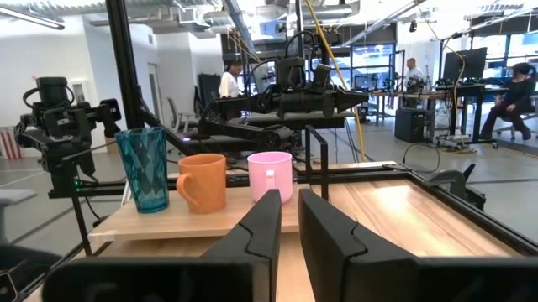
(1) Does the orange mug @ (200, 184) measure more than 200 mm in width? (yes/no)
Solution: No
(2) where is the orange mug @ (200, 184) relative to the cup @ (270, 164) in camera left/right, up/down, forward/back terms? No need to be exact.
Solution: Left by 124 mm / down by 37 mm / back by 2 mm
